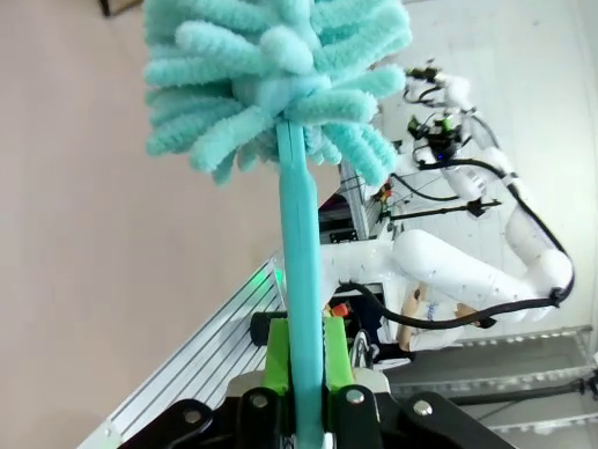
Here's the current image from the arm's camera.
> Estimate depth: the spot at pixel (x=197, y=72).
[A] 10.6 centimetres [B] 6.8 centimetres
[A] 10.6 centimetres
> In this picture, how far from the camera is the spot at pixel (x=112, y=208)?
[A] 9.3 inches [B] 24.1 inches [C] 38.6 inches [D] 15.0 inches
[D] 15.0 inches
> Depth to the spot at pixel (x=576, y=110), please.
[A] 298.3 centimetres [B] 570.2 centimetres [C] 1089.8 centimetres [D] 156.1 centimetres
[A] 298.3 centimetres
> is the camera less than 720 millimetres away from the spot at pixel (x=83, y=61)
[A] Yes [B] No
[A] Yes
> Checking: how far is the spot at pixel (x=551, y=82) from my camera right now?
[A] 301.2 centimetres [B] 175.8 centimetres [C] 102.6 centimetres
[A] 301.2 centimetres
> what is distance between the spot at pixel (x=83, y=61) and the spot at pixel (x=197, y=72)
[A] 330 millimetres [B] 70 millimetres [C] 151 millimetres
[A] 330 millimetres
